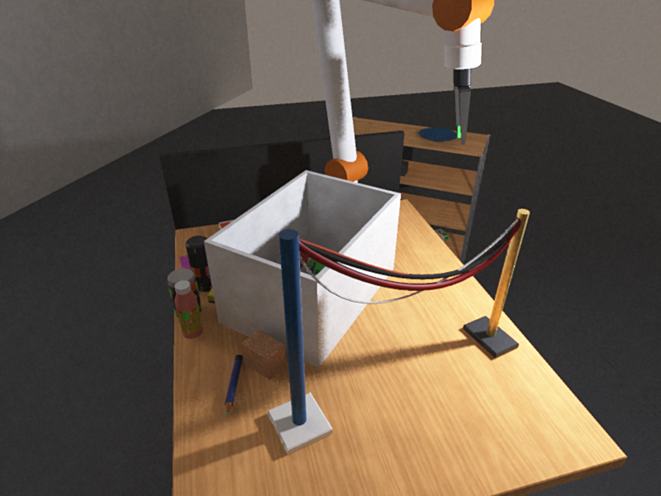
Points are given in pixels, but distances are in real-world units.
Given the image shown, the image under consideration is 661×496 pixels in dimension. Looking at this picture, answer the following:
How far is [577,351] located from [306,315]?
1833 millimetres

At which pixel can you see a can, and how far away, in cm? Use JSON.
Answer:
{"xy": [199, 262], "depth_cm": 107.8}

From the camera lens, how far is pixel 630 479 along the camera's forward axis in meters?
1.686

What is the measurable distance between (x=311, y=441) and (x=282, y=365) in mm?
179

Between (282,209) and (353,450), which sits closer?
(353,450)

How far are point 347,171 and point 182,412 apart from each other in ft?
2.391

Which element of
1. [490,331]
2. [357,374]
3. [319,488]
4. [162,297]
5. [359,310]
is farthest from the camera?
[162,297]

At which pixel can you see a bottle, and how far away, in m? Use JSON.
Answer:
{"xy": [187, 310], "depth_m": 0.958}

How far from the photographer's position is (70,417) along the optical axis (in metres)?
1.897

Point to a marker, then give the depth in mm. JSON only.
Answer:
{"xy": [233, 383], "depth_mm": 885}

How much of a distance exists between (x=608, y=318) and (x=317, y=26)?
2121 mm

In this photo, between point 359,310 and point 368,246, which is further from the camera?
point 359,310

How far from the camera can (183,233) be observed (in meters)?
1.351

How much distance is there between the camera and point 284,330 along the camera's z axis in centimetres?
93.0

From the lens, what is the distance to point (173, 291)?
100.1 cm

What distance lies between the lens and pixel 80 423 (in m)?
1.872

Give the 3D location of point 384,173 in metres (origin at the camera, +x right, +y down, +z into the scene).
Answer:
(0.182, -0.251, 1.560)

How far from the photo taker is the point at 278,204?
3.609 ft

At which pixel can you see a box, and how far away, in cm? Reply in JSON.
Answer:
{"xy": [263, 354], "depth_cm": 88.6}

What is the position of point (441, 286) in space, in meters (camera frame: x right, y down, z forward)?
(0.194, 0.067, 0.811)

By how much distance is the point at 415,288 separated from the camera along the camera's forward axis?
0.779m
